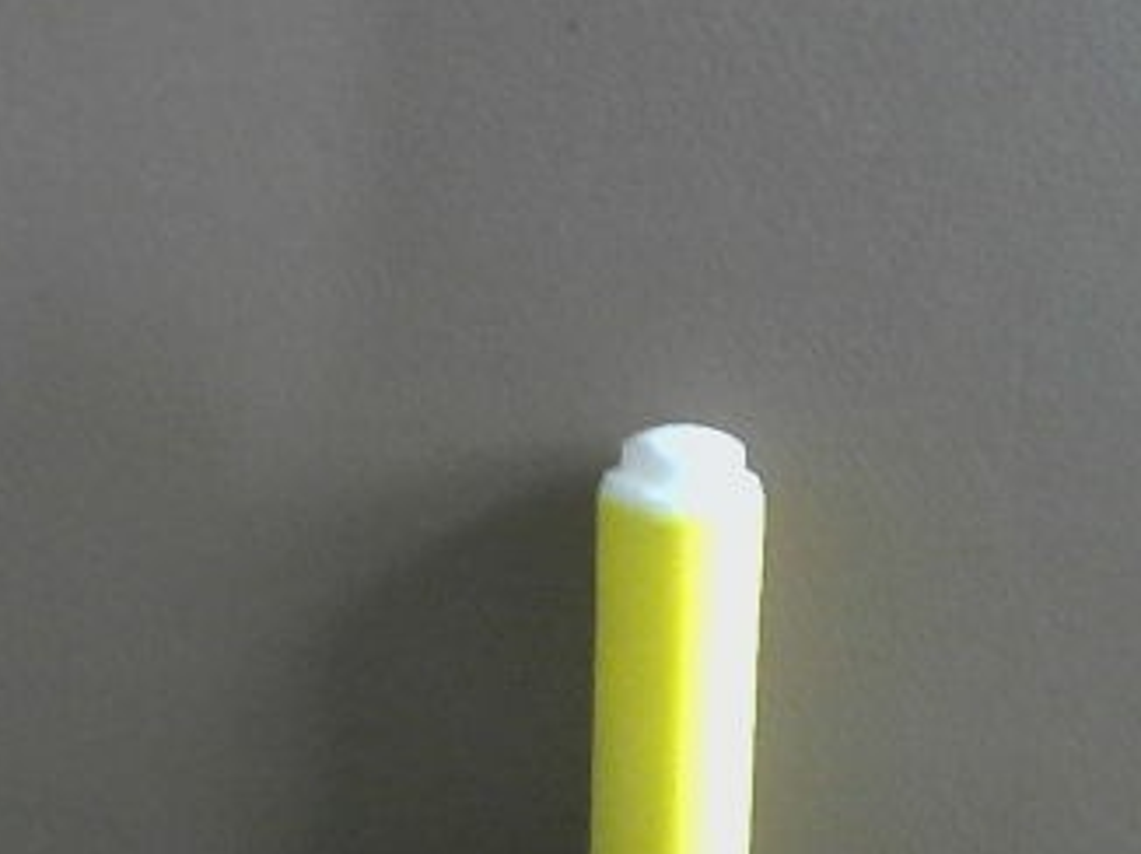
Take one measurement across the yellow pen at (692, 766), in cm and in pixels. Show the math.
True span ≈ 1.6 cm
Edges: (592, 765), (753, 768)
Span in pixels = √((753 − 592)² + (768 − 765)²) = 161 px
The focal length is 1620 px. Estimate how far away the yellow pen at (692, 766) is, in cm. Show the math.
Depth = focal length × true span ÷ span in pixels = 1620 × 1.6 ÷ 161 = 16.1 cm
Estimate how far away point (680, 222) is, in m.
0.163
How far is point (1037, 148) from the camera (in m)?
0.163
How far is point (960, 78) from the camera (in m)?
0.162
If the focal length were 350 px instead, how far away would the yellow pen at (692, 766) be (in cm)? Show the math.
Depth = focal length × true span ÷ span in pixels = 350 × 1.6 ÷ 161 = 3.5 cm
